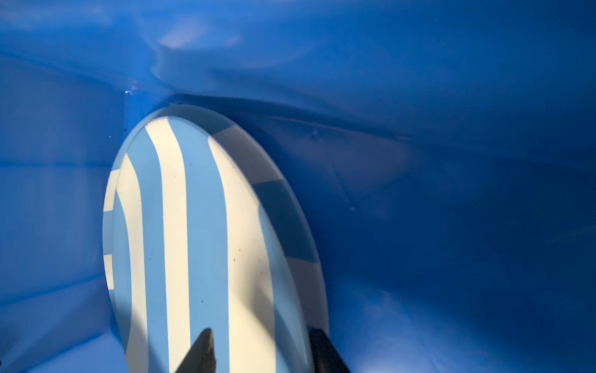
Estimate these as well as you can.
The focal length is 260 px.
[INFO] viewer distance to the spot at x=504, y=221: 3.7 inches
[INFO] depth of the spot at x=99, y=253: 7.9 inches
[INFO] 3D distance between the spot at x=99, y=253 and the spot at x=257, y=200: 7.4 inches
